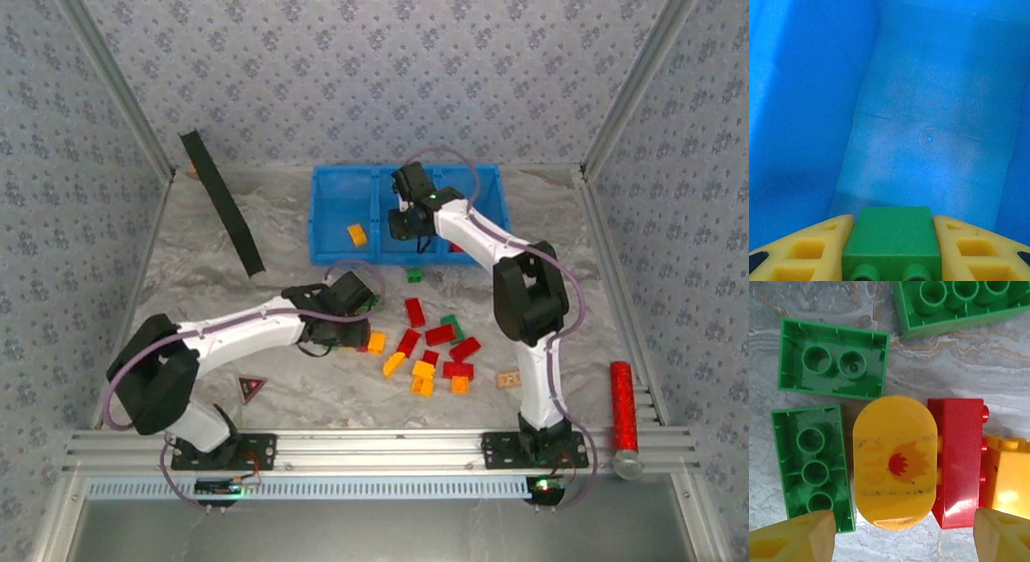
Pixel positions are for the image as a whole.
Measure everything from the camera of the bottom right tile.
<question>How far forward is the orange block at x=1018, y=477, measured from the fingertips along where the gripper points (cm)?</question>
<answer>3.1 centimetres</answer>
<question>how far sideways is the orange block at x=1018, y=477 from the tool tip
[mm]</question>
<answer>57 millimetres to the right</answer>
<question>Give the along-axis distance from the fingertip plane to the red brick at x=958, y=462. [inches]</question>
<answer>1.2 inches</answer>
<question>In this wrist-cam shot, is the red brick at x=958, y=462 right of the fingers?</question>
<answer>yes</answer>
